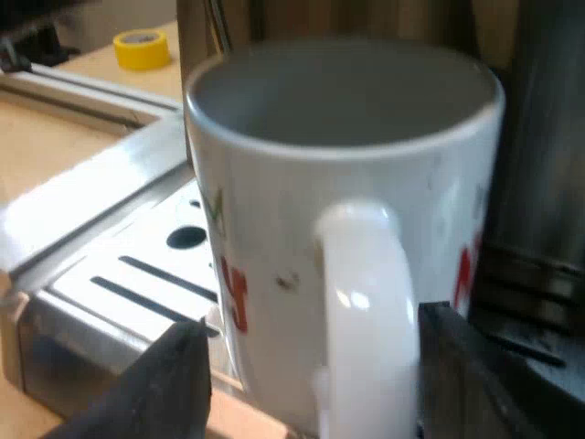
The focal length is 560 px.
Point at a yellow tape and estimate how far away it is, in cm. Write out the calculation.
Pixel: (141, 49)
Edges: (115, 53), (167, 46)
Size in the image = √((167 − 115)² + (53 − 46)²) = 52 px
True size ≈ 5.4 cm
Depth = focal length × true size / size in the image = 560 × 5.4 / 52 = 58.2 cm
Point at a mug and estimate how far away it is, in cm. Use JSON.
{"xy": [344, 153], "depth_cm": 11.6}
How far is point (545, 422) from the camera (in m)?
0.072
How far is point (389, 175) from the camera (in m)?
0.119
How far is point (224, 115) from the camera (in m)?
0.156
